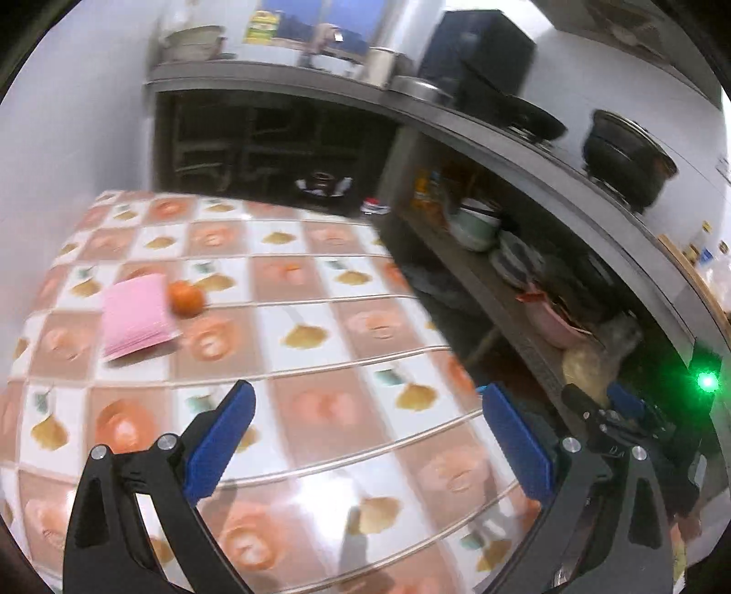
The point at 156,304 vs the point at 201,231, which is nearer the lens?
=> the point at 156,304
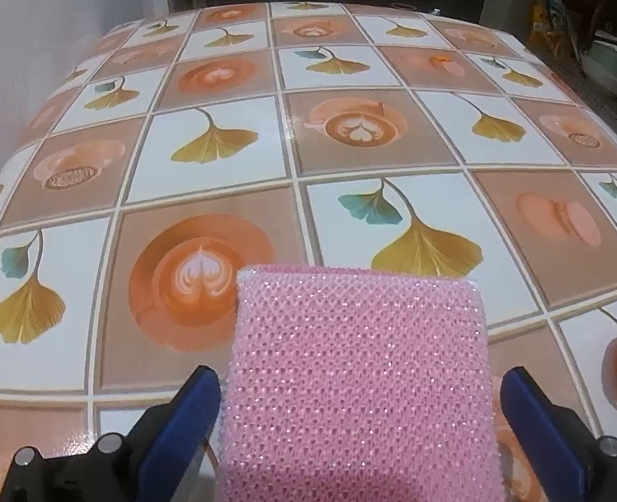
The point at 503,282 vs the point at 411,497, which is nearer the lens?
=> the point at 411,497
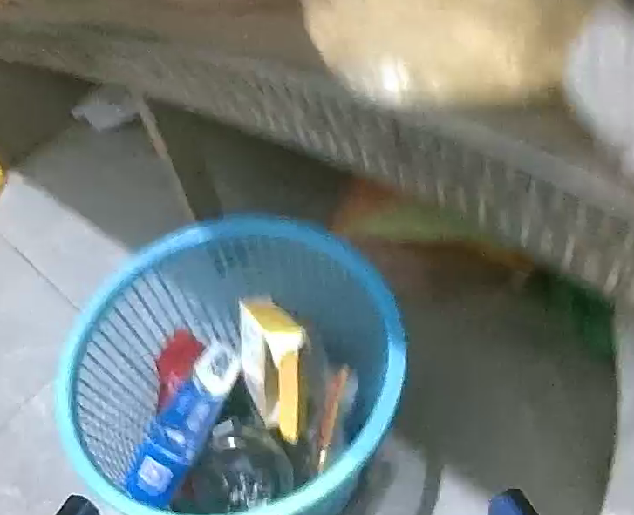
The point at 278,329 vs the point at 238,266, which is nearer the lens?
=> the point at 278,329
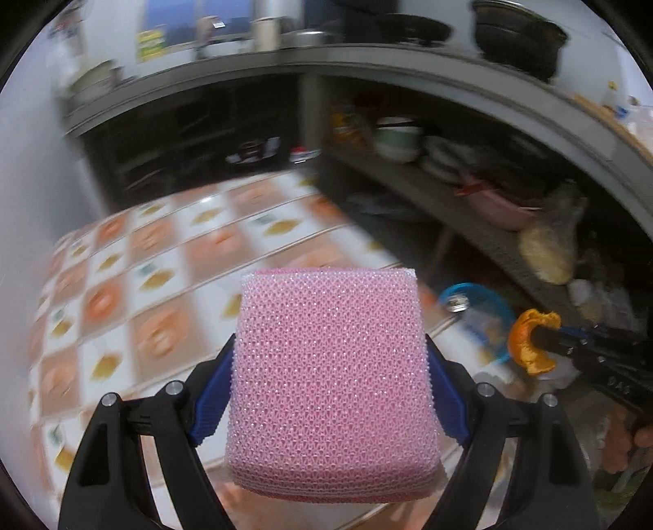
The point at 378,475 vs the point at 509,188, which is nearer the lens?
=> the point at 378,475
